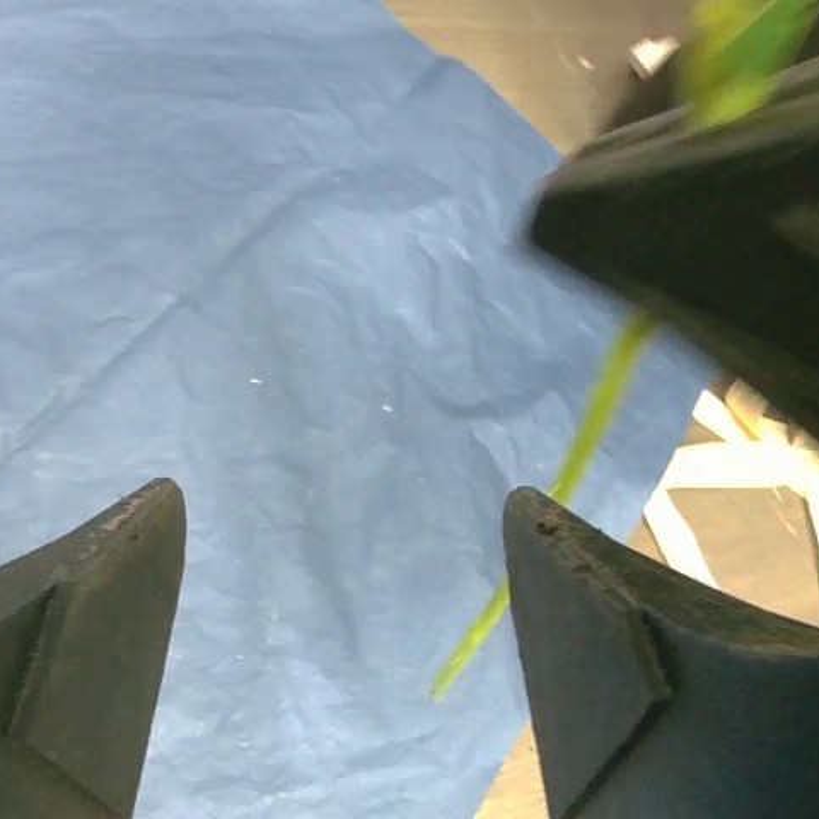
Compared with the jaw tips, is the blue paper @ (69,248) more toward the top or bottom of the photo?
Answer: top
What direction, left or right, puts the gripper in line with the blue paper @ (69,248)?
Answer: left
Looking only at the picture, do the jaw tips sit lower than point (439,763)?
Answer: no
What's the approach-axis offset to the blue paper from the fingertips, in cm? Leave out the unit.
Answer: 22.4
